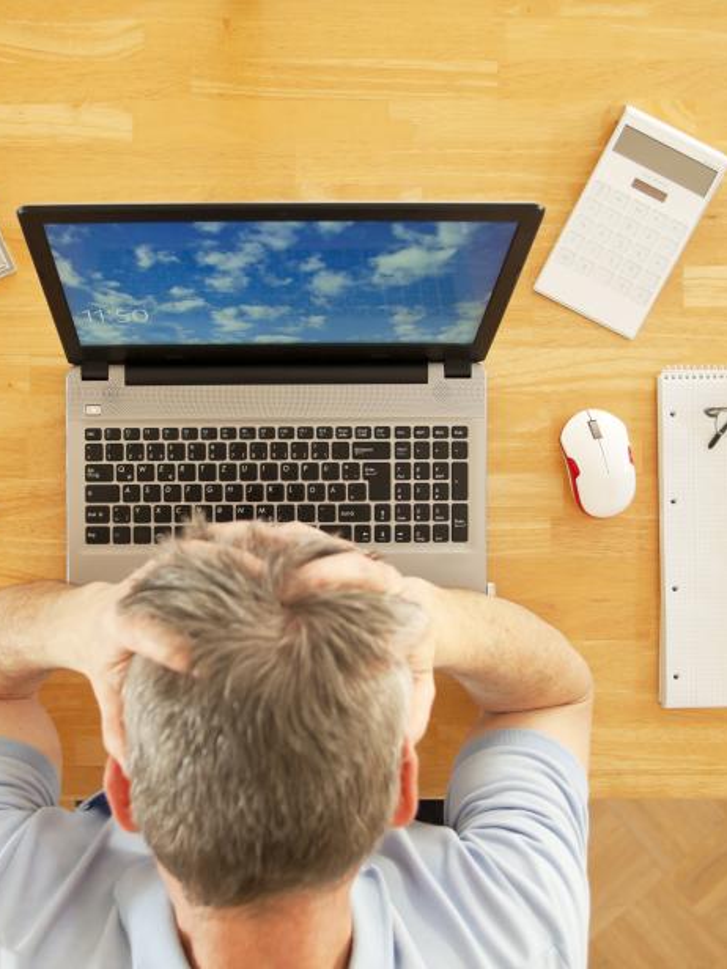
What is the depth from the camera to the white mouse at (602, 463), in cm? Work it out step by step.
Edges: (586, 409), (613, 517)
Real size parallel to the image plane ≈ 11.4 cm
Size in pixels = √((613 - 586)² + (517 - 409)²) = 111 px
Focal length ≈ 930 px
Distance = focal length × real size / size in pixels = 930 × 11.4 / 111 = 95.5 cm
